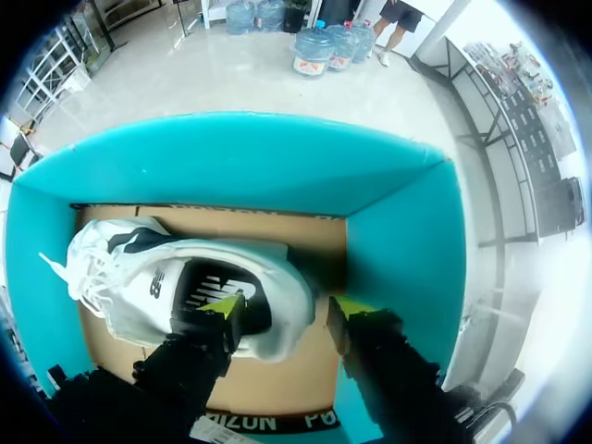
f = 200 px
Could you estimate how far the spot at pixel <413, 321> is from the camera? Answer in a sentence. Answer: Relative to the camera, the spot at pixel <413, 321> sits at a depth of 0.094 m.
How far off is the spot at pixel <289, 373> from whoever took this picture? Answer in a sentence. Answer: The spot at pixel <289, 373> appears at a camera distance of 0.180 m.
i need the depth for the spot at pixel <331, 99>
Answer in a sentence. Answer: The camera sees the spot at pixel <331, 99> at a depth of 0.971 m.
Distance between the spot at pixel <331, 99> and the spot at pixel <413, 321> please
Answer in a sentence. Answer: Measured in 3D, the distance from the spot at pixel <331, 99> to the spot at pixel <413, 321> is 1.201 m.
